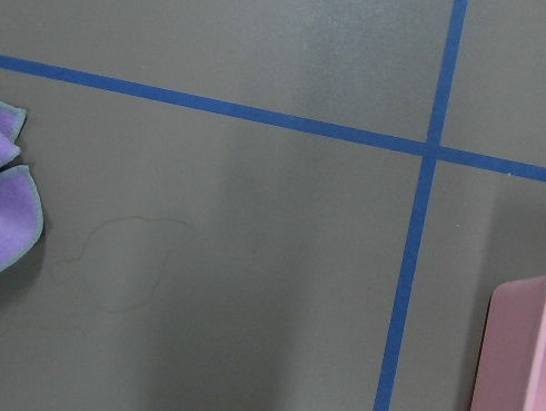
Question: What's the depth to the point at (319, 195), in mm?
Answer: 370 mm.

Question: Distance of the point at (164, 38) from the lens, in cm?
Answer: 39.1 cm.

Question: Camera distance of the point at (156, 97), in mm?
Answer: 385 mm.

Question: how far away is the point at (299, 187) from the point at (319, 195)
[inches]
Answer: 0.6 in.

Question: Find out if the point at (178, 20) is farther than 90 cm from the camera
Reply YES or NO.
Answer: NO.

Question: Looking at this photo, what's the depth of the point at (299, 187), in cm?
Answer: 37.1 cm.

